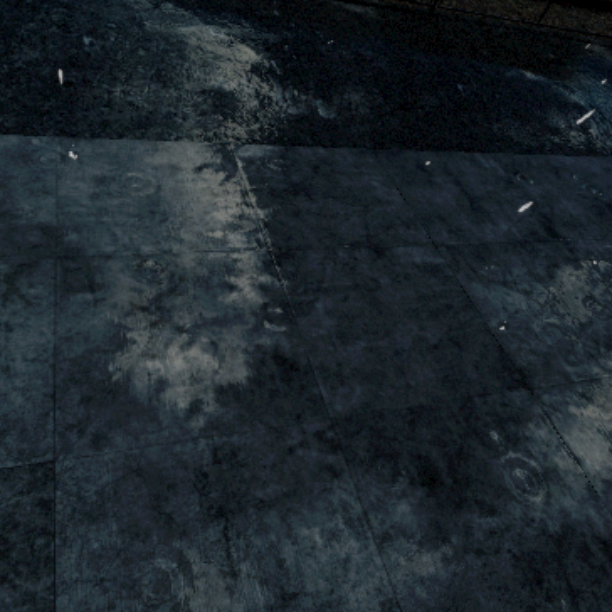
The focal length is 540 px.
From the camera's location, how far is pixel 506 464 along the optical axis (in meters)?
3.18

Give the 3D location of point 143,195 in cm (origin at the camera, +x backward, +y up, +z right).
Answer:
(-367, 79, -116)

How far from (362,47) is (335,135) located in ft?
6.38

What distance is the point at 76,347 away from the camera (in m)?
2.81

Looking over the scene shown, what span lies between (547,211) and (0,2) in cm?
593

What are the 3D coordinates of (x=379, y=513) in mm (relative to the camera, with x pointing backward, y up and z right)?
(-2779, -973, 338)

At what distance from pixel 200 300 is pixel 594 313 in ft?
9.74

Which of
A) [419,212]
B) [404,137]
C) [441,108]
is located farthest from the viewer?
[441,108]

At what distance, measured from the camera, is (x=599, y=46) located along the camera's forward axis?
31.8 ft

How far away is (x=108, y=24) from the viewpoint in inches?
215

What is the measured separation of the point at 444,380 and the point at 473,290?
92cm

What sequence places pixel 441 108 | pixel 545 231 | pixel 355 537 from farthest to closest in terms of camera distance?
pixel 441 108 > pixel 545 231 > pixel 355 537

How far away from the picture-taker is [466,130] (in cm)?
666

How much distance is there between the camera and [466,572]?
2.74 metres

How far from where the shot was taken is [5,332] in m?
2.74

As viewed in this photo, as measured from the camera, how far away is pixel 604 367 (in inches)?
154

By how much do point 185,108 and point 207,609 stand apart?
450 cm

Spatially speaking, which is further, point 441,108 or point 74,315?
point 441,108

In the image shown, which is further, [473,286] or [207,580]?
[473,286]

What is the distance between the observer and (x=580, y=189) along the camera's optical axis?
217 inches

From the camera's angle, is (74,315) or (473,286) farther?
(473,286)

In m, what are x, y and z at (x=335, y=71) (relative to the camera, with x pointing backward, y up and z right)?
(-6.30, 2.88, 0.36)

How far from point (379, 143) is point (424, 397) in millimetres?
3511
